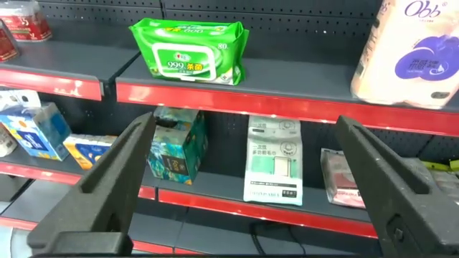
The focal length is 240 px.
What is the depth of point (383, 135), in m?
0.770
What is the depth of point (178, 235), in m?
0.919
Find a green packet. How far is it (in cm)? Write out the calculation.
Position in the image: (191, 50)
Opposite edges: (139, 49), (242, 54)
Size in the image = √((242 − 139)² + (54 − 49)²) = 103 px
Real size ≈ 17.8 cm
Depth = focal length × real size / size in the image = 240 × 17.8 / 103 = 41.5 cm
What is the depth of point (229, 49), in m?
0.388
